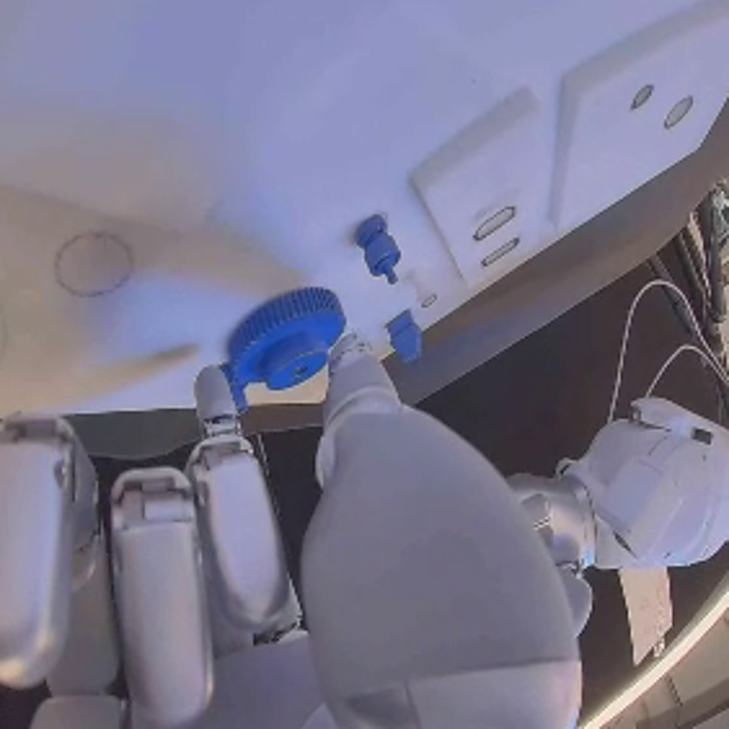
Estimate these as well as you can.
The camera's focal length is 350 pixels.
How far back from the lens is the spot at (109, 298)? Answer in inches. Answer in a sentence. The distance from the camera to the spot at (109, 298) is 3.6 inches.
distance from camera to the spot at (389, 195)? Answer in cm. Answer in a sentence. Looking through the camera, the spot at (389, 195) is about 12.7 centimetres away.
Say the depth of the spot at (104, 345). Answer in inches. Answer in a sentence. The camera sees the spot at (104, 345) at a depth of 4.2 inches.
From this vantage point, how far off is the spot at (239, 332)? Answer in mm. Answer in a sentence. The camera sees the spot at (239, 332) at a depth of 152 millimetres.
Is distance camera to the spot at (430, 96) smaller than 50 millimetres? No.
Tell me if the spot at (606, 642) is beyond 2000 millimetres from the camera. No.
